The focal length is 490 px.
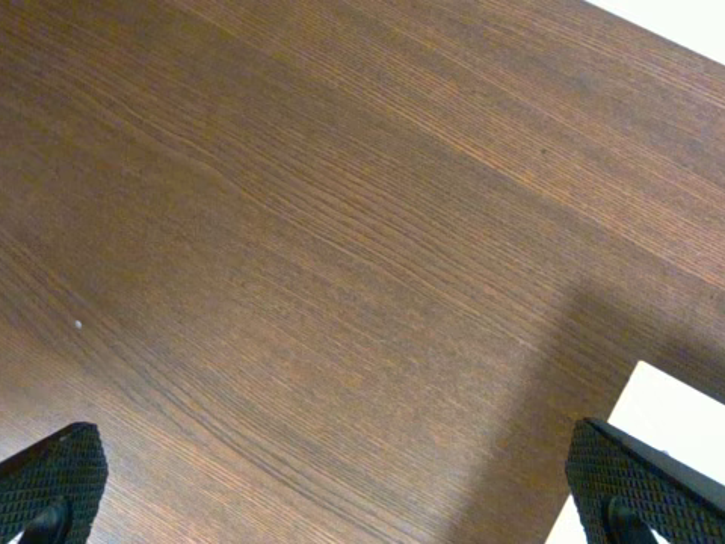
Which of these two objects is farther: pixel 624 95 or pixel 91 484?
pixel 624 95

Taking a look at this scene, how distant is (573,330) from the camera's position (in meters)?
0.35

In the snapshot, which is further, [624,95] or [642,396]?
[624,95]

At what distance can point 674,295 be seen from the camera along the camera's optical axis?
1.147 feet

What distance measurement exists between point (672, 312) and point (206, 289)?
0.33m

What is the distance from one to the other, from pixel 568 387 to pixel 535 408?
1.08 inches

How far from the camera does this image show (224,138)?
1.210 feet

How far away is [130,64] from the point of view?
0.38m

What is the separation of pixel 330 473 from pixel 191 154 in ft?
0.84

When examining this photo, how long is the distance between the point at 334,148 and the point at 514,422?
0.23 meters

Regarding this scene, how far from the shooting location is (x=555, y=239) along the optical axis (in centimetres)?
35.6

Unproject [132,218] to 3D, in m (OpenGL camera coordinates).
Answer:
(-0.175, 0.041, -0.363)

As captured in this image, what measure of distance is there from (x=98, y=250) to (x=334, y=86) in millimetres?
217

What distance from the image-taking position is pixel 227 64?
0.38m

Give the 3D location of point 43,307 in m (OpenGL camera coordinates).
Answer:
(-0.241, -0.027, -0.356)

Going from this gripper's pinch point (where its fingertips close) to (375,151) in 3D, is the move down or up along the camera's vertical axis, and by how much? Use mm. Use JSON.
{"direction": "up", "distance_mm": 123}

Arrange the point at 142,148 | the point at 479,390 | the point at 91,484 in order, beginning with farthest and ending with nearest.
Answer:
the point at 142,148 → the point at 479,390 → the point at 91,484

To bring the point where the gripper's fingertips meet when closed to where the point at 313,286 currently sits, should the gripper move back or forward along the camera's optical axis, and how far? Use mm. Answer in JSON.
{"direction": "forward", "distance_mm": 260}

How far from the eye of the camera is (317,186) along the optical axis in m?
0.36

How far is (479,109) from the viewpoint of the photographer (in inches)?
14.47

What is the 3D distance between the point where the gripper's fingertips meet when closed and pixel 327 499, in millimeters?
273

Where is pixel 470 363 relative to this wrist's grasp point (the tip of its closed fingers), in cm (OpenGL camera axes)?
(8.0, -3.0, -25.2)

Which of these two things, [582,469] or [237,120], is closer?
[582,469]

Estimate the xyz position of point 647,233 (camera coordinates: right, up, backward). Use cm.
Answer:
(20.1, 2.7, -35.5)

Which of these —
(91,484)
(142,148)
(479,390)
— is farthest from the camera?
(142,148)

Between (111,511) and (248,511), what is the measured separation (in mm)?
99

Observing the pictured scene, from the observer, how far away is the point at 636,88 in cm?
36.6
